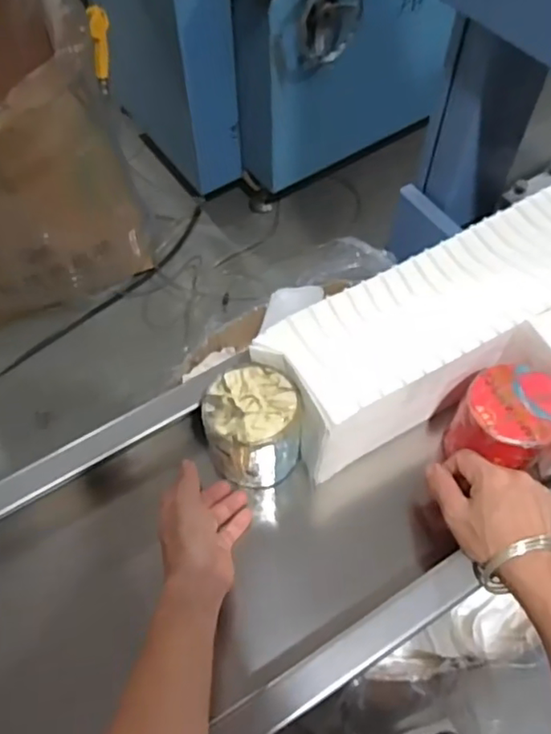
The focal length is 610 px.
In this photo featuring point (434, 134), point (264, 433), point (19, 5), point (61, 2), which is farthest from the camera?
point (19, 5)

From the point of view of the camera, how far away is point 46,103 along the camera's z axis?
1.355 meters

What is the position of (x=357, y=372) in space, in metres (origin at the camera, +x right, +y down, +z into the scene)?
(0.069, 0.007, 0.532)

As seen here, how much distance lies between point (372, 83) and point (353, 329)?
138.5cm

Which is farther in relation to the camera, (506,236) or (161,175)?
(161,175)

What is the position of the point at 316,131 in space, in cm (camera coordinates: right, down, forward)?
(10.8, -64.1, 176.7)

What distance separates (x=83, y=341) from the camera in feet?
5.517

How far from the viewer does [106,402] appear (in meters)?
1.679

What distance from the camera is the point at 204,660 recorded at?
1.427ft

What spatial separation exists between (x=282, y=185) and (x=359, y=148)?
0.243 m

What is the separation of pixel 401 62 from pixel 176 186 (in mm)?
784

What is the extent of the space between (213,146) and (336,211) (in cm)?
45.2

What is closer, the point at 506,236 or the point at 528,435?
the point at 528,435

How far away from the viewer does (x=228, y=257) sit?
6.170ft

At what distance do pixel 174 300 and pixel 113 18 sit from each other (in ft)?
2.560

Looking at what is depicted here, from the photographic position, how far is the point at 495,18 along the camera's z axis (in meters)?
0.704

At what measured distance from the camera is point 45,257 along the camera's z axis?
159.4 cm

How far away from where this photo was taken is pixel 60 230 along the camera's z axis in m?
1.541

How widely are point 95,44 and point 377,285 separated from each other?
1182mm

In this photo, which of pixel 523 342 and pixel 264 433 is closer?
pixel 264 433

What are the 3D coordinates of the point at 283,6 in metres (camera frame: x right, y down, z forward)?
(0.013, -0.809, 1.474)

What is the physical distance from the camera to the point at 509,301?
1.894 feet

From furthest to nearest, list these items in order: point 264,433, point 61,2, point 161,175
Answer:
point 161,175 > point 61,2 > point 264,433
